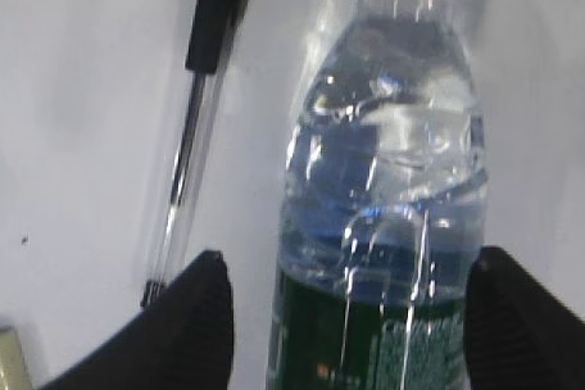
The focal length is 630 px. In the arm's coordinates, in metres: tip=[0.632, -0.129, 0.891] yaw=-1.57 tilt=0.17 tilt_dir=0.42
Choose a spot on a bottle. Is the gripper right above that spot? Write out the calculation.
Bottle: pixel (384, 203)
Going straight down, the gripper lands at: (352, 193)
Error right in the picture: about 0.008 m
Error up in the picture: about -0.002 m
Picture right, in the arm's axes = (cos(yaw), sin(yaw)) = (cos(-1.57), sin(-1.57)) = (0.001, -1.000)
Picture up, in the arm's axes = (-sin(yaw), cos(yaw)) = (1.000, 0.001)
Move = error right * picture right + error up * picture up = 0.008 * (0.001, -1.000) + (-0.002) * (1.000, 0.001) = (-0.002, -0.008) m
Target = tip + move = (0.632, -0.129) + (-0.002, -0.008) = (0.630, -0.137) m
Distance to move = sqrt((-0.002)^2 + (-0.008)^2) = 0.008 m
Lined up (within 0.02 m)? 0.008 < 0.02, so yes
